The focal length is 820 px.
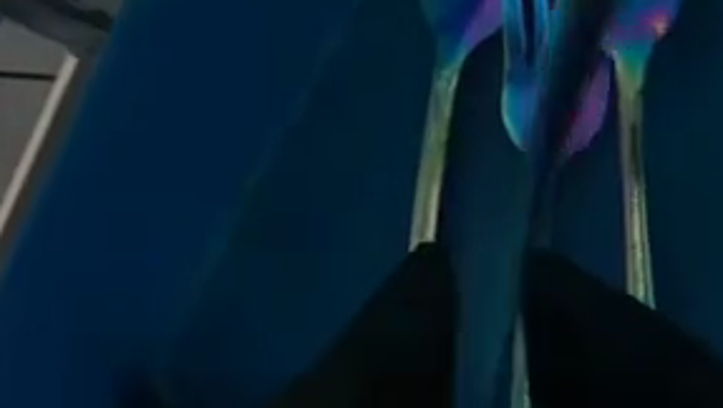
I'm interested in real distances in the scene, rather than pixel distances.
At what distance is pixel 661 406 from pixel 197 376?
0.197m

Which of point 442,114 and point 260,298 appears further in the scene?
point 260,298

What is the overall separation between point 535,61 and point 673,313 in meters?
0.064

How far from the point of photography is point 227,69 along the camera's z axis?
0.659ft

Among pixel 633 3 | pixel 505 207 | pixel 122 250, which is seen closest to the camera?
pixel 633 3

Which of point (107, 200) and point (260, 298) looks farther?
point (260, 298)

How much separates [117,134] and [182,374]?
0.279ft

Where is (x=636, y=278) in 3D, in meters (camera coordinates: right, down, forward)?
(0.061, 0.016, 0.177)

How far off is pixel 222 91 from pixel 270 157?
0.025 meters

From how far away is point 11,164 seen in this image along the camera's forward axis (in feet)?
5.110

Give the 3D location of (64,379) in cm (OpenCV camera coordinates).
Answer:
(-8.1, 4.8, 23.6)

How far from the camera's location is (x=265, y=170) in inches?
8.82

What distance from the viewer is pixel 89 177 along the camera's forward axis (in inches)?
7.77

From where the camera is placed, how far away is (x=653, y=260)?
17.7 cm

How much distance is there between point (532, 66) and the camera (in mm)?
173

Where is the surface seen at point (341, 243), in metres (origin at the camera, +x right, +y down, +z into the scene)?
(-0.005, 0.010, 0.216)

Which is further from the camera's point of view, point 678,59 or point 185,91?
point 185,91

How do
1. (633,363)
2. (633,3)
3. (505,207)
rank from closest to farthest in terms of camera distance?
1. (633,363)
2. (633,3)
3. (505,207)

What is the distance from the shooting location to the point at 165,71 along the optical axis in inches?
7.43

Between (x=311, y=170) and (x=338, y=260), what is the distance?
0.025 metres

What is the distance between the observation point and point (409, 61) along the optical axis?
7.82 inches

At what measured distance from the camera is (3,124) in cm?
155.3
